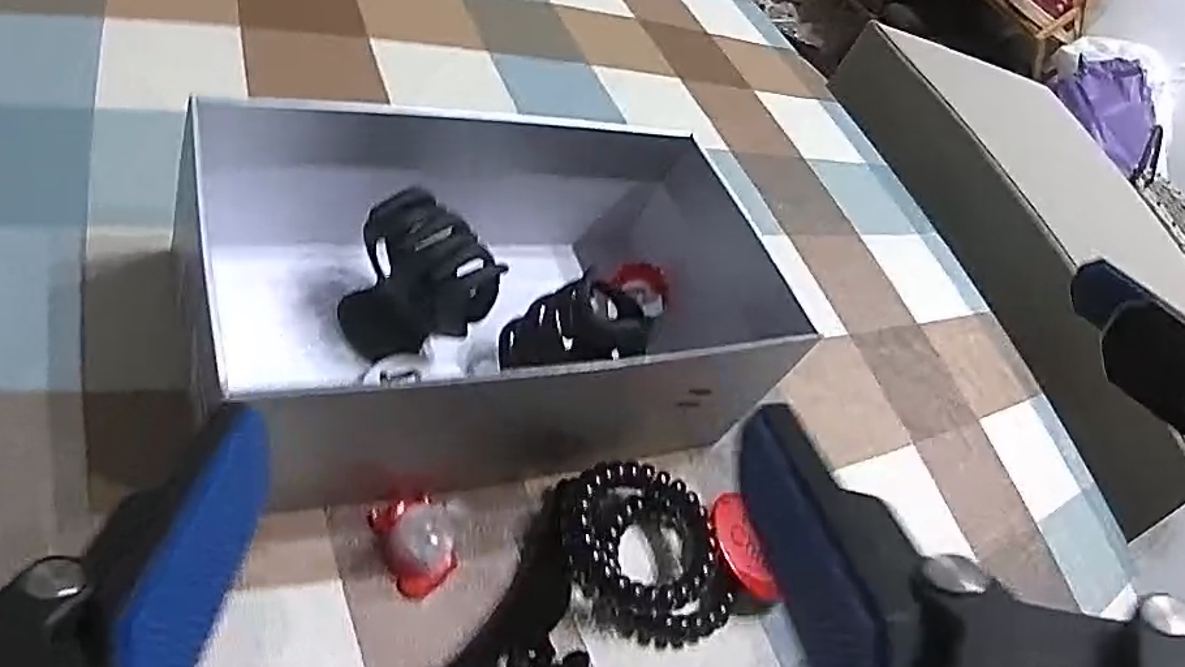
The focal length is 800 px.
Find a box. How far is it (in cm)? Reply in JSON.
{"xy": [280, 186], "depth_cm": 24.3}
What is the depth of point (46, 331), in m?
0.21
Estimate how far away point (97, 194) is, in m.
0.25
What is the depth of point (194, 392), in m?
0.19
